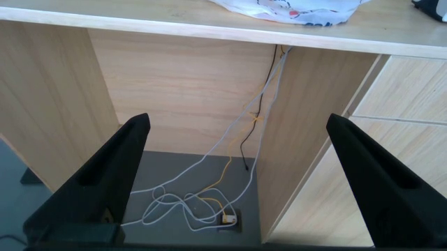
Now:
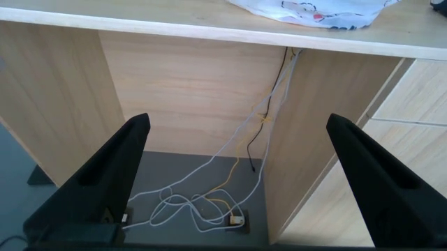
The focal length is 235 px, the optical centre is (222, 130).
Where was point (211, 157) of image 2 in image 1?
[203, 156]
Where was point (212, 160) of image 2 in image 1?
[204, 158]
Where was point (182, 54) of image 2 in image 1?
[172, 53]
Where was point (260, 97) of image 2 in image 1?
[252, 96]
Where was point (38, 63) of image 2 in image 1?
[23, 61]
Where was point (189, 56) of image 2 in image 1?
[180, 55]
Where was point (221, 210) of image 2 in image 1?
[214, 209]
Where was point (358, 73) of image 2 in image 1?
[341, 70]
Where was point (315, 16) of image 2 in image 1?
[291, 12]
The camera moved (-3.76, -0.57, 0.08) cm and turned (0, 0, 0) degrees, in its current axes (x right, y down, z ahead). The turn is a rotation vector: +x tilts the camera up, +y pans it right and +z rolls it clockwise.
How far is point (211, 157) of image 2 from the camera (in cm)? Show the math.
In image 1: (203, 156)
Lens distortion: small
Without the rotation = (203, 156) rotated by (0, 0, 0) degrees = (203, 156)
Parallax in x = 203 - 211 = -8 px, too small to triangulate
Depth by eye ≈ 130.8 cm
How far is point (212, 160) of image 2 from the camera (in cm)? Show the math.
In image 1: (204, 158)
Lens distortion: small
Without the rotation = (204, 158) rotated by (0, 0, 0) degrees = (204, 158)
Parallax in x = 204 - 212 = -8 px, too small to triangulate
Depth by eye ≈ 128.9 cm
